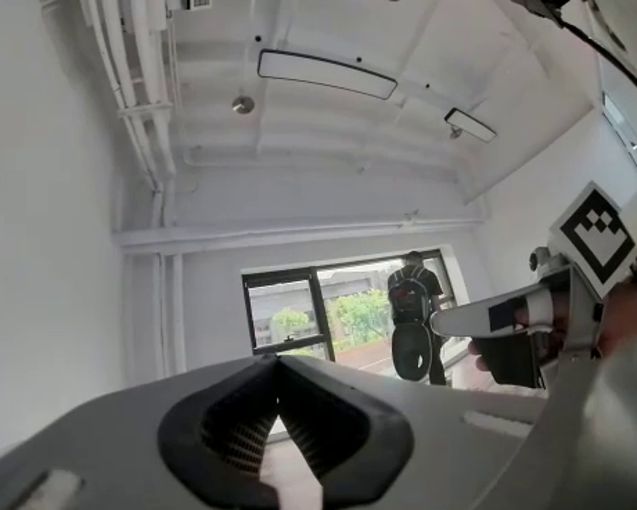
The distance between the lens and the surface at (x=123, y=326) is 1.21 m.
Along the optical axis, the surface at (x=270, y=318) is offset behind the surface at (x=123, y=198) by 0.78 m.
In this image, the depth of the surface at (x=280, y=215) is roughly 2.24 m.
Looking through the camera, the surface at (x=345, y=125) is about 2.45 m away.
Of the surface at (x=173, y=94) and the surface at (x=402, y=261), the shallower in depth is the surface at (x=173, y=94).
